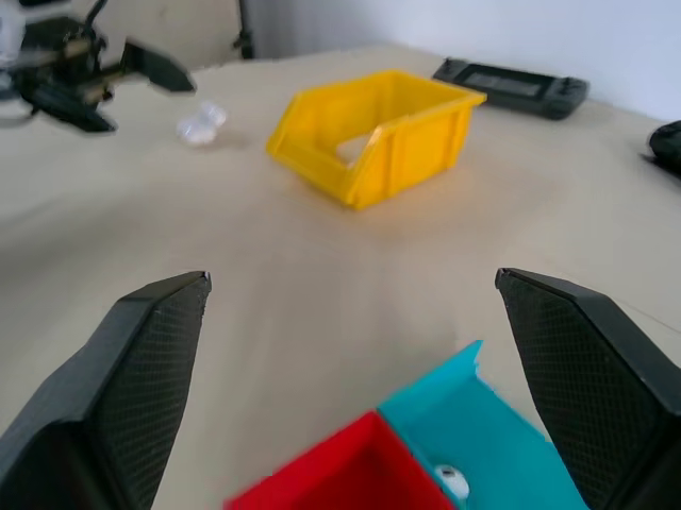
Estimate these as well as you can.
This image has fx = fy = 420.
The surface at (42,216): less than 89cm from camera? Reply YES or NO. YES
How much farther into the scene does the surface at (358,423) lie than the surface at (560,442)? 9.5cm
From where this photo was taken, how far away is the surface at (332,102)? 42.9cm
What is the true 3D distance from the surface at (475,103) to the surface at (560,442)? 37.8cm
